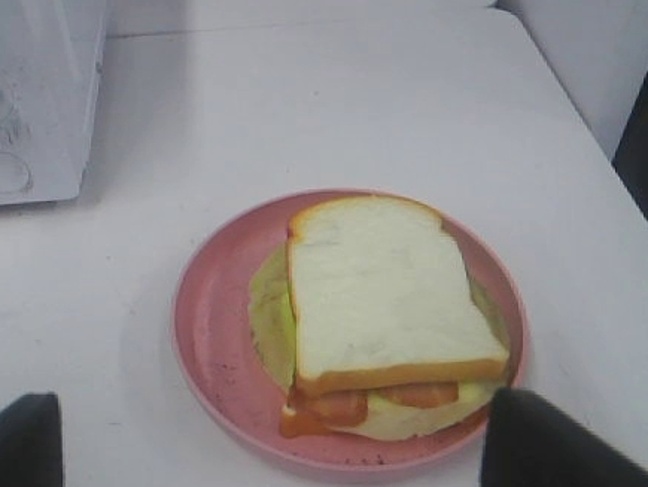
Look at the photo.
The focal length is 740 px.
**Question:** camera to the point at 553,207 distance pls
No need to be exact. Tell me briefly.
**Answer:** Estimated at 55 centimetres.

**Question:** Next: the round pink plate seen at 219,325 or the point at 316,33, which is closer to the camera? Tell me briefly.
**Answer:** The round pink plate seen at 219,325 is closer.

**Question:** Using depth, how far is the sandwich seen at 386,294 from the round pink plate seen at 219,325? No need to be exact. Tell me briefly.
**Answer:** It comes to 11 centimetres.

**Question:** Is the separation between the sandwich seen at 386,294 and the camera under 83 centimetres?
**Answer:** Yes.

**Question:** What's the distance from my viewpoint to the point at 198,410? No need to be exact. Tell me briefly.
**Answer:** Somewhere near 43 centimetres.

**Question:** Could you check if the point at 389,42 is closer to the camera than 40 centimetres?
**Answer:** No.

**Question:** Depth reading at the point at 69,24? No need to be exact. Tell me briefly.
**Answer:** I'd say 53 centimetres.

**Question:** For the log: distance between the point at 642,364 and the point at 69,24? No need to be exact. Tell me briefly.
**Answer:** roughly 44 centimetres

